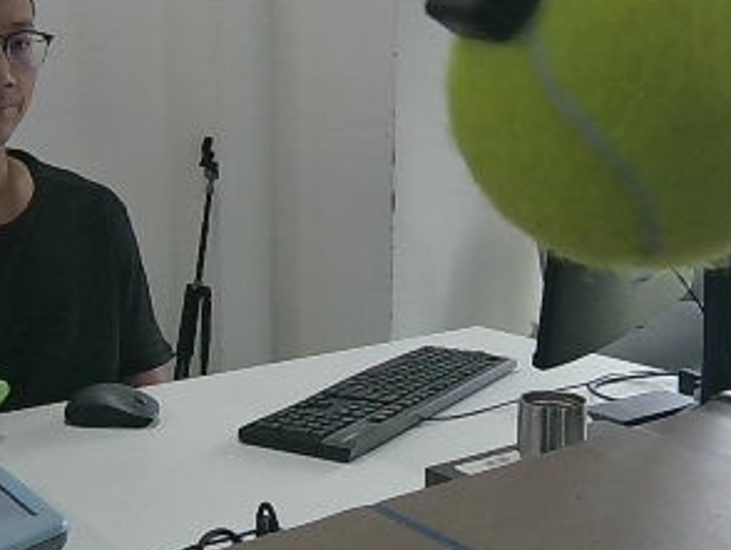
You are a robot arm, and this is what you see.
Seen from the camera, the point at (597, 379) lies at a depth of 148 centimetres.
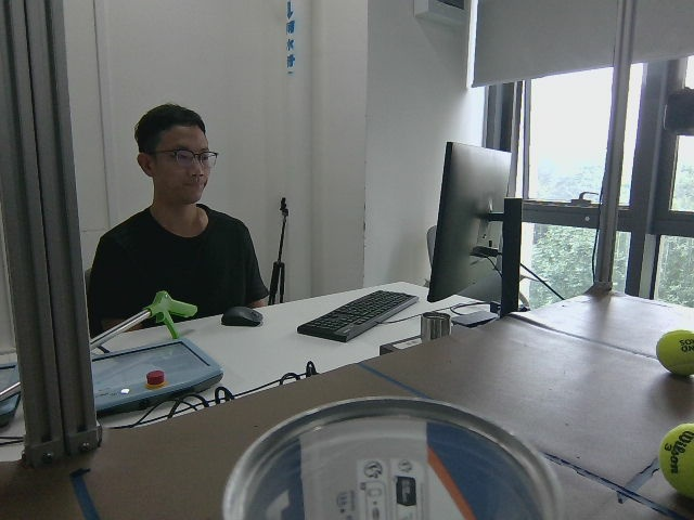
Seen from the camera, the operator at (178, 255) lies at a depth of 138 centimetres.
